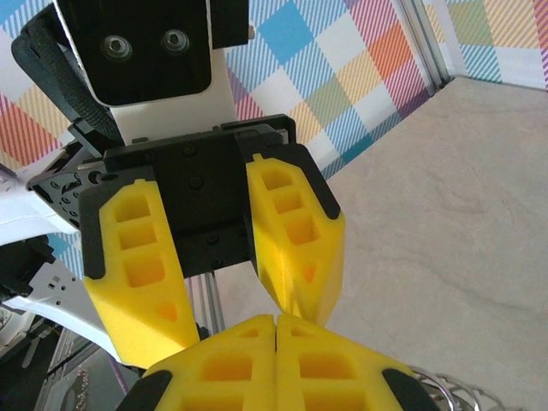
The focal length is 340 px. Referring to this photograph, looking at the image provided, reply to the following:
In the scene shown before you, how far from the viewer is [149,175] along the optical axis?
0.413 ft

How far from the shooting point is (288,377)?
0.062m

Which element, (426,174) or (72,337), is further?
(72,337)

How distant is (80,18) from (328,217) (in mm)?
100

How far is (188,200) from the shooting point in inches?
5.72

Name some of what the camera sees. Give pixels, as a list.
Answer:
- wiry fringe (450, 392)

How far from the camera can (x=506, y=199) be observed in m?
0.478

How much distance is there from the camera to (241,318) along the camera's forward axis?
64.4 cm

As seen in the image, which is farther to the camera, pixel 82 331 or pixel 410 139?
pixel 410 139

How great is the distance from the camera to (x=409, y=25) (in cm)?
72.1

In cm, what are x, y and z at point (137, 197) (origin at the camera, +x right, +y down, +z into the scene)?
(-4.5, -0.3, 11.5)

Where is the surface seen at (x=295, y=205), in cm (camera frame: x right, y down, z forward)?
(0.9, -0.1, 12.0)

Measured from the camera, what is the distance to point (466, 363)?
14.86 inches

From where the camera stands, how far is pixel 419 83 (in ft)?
2.622

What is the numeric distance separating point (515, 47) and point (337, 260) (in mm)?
672

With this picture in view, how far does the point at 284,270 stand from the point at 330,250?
0.051 feet

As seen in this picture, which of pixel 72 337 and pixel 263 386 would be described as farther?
pixel 72 337

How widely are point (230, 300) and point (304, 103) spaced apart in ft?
1.494
